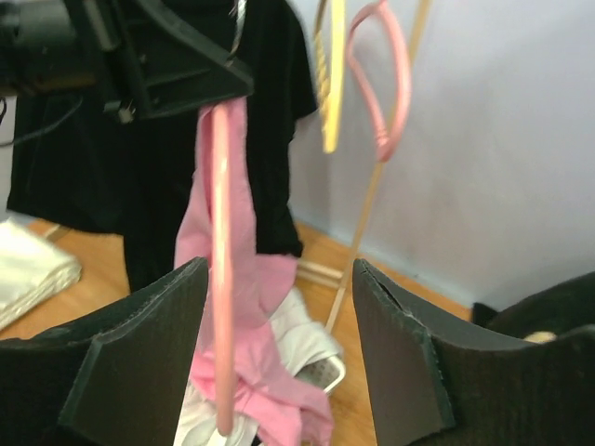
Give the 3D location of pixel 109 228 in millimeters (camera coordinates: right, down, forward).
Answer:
(-244, 10, 472)

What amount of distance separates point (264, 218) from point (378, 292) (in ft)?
1.79

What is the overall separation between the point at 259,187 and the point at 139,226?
0.23 m

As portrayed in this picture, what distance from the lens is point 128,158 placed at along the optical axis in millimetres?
453

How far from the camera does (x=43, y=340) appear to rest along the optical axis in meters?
0.07

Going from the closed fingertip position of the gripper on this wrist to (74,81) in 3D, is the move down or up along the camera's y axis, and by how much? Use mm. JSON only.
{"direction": "up", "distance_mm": 115}

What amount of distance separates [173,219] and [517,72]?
55.8cm

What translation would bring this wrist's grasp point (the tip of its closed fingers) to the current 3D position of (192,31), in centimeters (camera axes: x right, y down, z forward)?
(-6.8, -15.8, 11.3)

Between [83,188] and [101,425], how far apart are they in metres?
0.45

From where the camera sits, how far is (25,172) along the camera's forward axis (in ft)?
1.44

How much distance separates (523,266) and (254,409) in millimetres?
557

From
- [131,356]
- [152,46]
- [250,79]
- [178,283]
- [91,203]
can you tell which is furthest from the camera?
[91,203]

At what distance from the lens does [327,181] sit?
0.83 meters

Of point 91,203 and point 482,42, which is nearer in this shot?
point 91,203

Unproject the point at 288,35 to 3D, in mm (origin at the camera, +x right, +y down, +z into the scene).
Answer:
(-10, -304, 591)

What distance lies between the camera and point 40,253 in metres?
0.69

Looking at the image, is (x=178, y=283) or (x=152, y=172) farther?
(x=152, y=172)

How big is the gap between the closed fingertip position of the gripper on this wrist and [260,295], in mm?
426

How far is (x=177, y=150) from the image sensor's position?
49.0 cm

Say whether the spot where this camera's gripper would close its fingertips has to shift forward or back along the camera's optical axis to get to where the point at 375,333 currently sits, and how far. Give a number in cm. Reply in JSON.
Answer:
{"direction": "back", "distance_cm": 4.0}

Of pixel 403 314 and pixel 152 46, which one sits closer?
pixel 403 314

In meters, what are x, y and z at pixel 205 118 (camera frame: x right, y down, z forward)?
(-0.072, -0.083, 0.292)

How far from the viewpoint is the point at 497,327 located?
0.56 meters

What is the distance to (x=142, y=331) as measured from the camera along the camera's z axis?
86mm

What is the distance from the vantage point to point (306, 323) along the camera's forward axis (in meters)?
0.55

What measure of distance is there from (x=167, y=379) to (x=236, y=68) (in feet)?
0.77

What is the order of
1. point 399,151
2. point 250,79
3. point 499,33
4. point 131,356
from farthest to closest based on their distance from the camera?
point 399,151 > point 499,33 > point 250,79 > point 131,356
